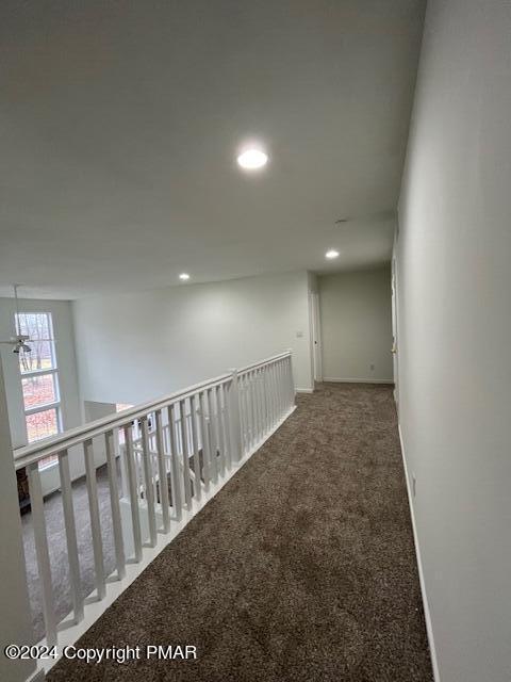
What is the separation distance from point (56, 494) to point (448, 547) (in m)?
8.96

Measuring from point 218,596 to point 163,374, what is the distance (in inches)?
241

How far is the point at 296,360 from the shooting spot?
18.6 ft

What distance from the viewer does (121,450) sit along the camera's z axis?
10.3 ft

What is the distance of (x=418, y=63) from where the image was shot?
116 cm

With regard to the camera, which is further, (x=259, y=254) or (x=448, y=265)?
(x=259, y=254)

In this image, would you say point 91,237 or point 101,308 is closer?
point 91,237

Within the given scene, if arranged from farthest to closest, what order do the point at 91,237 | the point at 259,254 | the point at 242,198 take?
the point at 259,254, the point at 91,237, the point at 242,198

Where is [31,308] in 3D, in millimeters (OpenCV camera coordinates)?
(-5466, -792, 7133)

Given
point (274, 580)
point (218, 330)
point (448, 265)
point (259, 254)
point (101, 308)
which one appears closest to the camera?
point (448, 265)

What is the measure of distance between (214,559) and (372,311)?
520 centimetres

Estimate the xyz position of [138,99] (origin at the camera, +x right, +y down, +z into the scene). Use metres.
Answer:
(-0.50, -1.04, 1.26)

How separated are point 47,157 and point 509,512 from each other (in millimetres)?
2340

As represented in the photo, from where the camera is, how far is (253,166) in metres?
1.82

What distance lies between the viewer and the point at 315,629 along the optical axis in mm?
1250

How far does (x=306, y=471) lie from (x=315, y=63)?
8.67ft

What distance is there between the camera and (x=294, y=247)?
387cm

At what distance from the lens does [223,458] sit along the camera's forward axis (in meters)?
2.54

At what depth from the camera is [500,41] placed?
43 cm

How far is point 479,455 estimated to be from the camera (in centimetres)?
59

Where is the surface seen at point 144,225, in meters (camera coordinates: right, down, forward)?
(-1.06, -1.10, 2.79)

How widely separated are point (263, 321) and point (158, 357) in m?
2.93

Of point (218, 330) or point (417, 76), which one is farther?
point (218, 330)
